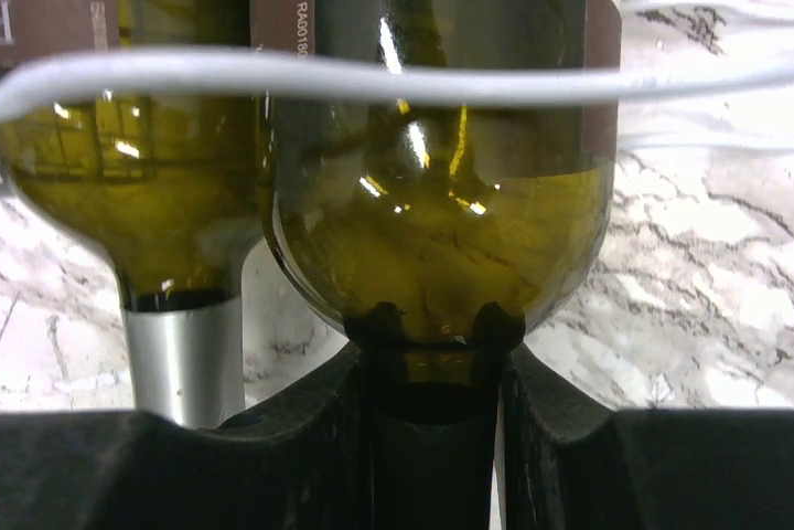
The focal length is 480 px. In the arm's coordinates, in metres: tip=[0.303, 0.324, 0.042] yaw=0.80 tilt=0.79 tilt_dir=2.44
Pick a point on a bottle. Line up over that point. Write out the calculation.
Bottle: pixel (128, 165)
Spot straight below the gripper: (443, 328)
Gap right in the picture ~ -0.059 m
Gap up in the picture ~ 0.045 m
Picture right, in the arm's axes = (cos(yaw), sin(yaw)) = (cos(0.80), sin(0.80)) = (0.697, 0.717)
Picture up, in the arm's axes = (-sin(yaw), cos(yaw)) = (-0.717, 0.697)
Move = gap right * picture right + gap up * picture up = -0.059 * (0.697, 0.717) + 0.045 * (-0.717, 0.697) = (-0.073, -0.011) m
Target = tip + move = (0.303, 0.324) + (-0.073, -0.011) = (0.230, 0.313) m
Length of the move = sqrt((-0.073)**2 + (-0.011)**2) = 0.074 m
Lined up to begin with (within 0.02 m)? 0.074 >= 0.02, so no
